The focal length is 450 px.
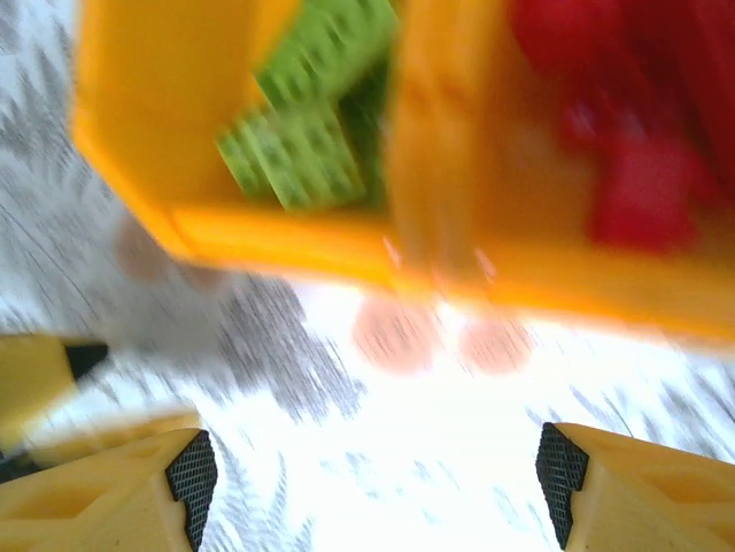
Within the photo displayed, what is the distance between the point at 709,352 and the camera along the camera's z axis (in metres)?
0.155

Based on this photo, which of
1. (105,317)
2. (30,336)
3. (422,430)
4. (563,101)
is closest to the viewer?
(563,101)

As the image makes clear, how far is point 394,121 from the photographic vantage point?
0.357 ft

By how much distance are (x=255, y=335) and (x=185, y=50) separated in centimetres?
12.6

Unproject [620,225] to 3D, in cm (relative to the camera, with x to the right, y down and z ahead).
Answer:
(7.4, -1.5, 13.2)

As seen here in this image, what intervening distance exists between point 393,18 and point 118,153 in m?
0.105

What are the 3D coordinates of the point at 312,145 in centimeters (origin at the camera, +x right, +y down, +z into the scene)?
(-2.1, -4.8, 16.6)

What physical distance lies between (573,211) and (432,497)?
0.131 meters

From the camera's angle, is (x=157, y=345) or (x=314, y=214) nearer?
(x=314, y=214)

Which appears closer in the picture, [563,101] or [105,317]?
[563,101]

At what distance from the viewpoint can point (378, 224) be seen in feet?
0.491

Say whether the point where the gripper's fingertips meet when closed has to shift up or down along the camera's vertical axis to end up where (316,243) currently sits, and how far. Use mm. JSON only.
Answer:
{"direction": "up", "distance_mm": 47}

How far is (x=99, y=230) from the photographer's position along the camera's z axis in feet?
0.824

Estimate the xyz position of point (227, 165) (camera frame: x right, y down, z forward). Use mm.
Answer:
(-61, -47, 191)

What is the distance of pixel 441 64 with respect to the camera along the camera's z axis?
0.103 metres

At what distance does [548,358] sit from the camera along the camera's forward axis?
17.3 centimetres

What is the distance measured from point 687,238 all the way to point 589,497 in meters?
0.092

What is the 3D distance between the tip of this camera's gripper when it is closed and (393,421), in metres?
0.107

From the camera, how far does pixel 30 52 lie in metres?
0.263

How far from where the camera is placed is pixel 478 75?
0.102m

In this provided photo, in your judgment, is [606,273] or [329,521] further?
[329,521]

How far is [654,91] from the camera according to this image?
0.131 metres

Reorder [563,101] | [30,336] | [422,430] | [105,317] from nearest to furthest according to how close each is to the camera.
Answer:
1. [563,101]
2. [422,430]
3. [30,336]
4. [105,317]

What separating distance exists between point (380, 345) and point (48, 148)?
23.1 centimetres

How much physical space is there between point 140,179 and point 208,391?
0.378ft

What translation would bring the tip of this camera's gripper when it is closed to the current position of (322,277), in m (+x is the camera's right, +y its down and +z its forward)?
(-0.020, -0.035, 0.077)

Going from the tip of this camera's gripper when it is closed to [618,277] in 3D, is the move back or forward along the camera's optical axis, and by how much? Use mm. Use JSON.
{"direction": "forward", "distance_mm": 31}
